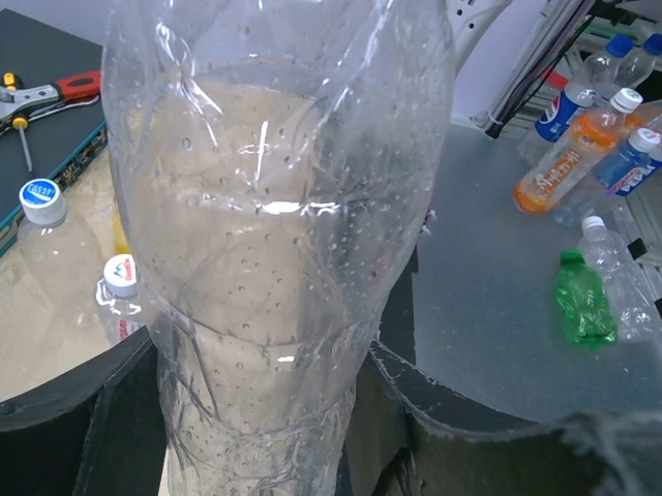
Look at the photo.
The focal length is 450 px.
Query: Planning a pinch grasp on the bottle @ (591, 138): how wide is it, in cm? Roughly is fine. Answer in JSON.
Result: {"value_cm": 6}
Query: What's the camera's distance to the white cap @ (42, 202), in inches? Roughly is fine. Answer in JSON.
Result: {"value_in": 14}
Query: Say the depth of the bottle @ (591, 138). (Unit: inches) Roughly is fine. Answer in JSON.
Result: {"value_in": 24}
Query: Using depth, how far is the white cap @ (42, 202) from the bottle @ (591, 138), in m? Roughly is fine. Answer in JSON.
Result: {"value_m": 0.69}
